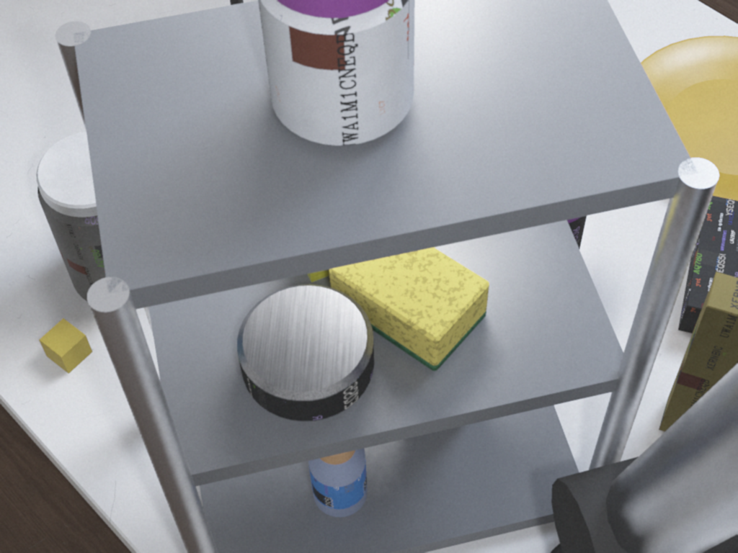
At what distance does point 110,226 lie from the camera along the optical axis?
0.57m

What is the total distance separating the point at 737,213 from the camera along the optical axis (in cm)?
103.8

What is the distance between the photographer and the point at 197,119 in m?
0.61

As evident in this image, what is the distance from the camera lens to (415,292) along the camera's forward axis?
0.74 metres

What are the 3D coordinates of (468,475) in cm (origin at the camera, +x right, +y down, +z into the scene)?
(7.8, 15.7, 92.3)

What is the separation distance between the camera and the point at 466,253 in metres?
0.80

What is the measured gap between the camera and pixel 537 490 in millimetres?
915

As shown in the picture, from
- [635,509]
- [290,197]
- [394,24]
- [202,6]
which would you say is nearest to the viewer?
[394,24]

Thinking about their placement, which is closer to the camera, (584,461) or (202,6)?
(584,461)

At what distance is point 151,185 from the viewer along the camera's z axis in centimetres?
58.4

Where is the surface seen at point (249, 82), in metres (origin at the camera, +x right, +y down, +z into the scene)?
(-0.064, -0.103, 0.623)

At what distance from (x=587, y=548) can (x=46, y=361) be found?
0.52 meters

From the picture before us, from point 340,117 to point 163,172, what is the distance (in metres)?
0.10

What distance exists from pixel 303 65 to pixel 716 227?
59.0 cm

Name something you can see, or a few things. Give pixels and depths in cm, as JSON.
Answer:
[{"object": "block", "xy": [65, 345], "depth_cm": 98.7}, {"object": "can", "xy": [306, 352], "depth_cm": 71.8}]

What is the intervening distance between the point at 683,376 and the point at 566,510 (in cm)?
20.2

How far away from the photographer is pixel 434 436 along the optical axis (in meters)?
0.94
